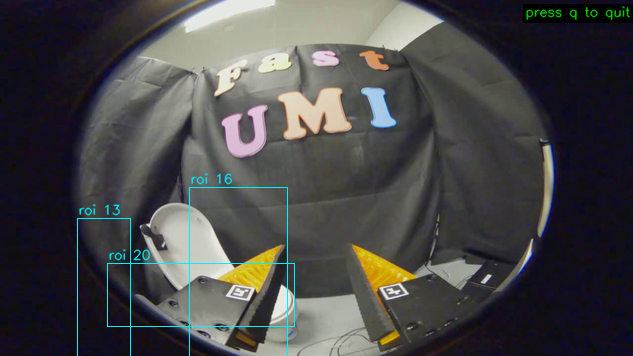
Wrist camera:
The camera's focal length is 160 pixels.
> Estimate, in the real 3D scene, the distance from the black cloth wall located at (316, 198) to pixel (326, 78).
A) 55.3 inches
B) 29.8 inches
B
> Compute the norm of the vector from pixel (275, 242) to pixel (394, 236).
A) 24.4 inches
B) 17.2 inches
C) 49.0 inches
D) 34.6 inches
A
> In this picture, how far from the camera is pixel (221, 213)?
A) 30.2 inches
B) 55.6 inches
A
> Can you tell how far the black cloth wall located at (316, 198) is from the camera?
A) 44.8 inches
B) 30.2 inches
B
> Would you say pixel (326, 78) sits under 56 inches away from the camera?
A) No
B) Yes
B
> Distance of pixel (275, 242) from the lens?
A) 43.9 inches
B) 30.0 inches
B
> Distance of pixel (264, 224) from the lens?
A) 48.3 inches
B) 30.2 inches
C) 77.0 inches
B
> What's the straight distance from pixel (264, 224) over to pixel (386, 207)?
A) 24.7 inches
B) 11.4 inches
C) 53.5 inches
A
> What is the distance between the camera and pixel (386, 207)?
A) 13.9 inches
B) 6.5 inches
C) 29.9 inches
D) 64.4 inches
C
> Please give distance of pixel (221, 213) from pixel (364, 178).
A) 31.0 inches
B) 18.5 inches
A
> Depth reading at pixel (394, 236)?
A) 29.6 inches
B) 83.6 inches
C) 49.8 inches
A
